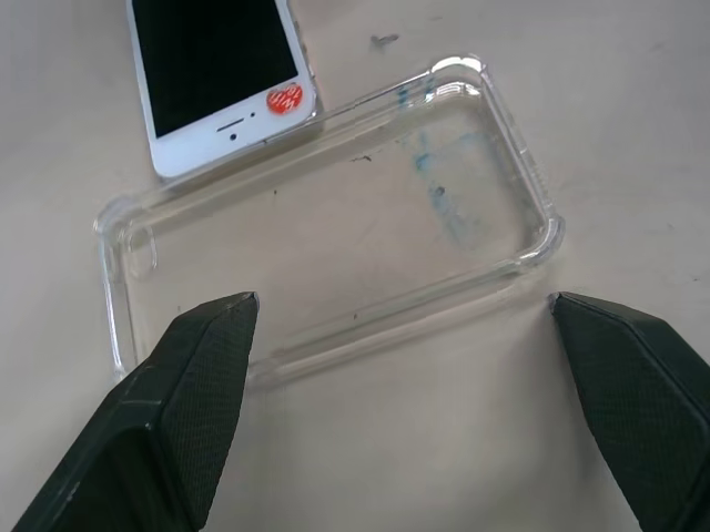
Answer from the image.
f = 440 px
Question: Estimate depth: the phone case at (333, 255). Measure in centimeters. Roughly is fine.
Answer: 11 cm

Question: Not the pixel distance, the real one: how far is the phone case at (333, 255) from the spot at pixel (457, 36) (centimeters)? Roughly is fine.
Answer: 7 cm

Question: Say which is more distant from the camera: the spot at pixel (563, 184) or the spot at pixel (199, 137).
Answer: The spot at pixel (199, 137)

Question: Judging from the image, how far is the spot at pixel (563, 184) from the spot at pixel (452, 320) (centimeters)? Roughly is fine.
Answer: 4 cm

